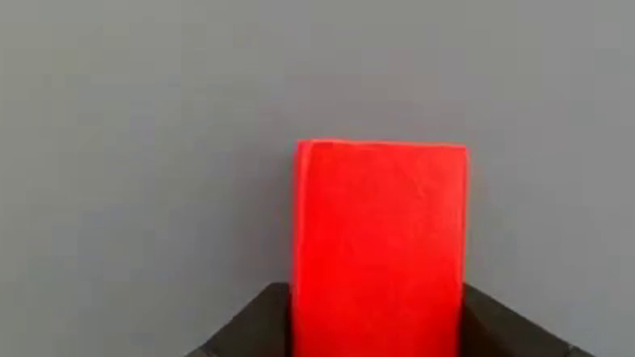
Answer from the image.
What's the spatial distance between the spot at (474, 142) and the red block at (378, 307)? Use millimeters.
~49 mm
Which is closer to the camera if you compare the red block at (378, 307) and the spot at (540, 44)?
The red block at (378, 307) is closer to the camera.
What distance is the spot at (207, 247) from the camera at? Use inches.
It's 4.2 in away.
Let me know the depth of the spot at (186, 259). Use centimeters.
10.5 cm from the camera.
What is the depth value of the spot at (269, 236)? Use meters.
It's 0.108 m away.
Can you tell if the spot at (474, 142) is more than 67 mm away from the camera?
yes
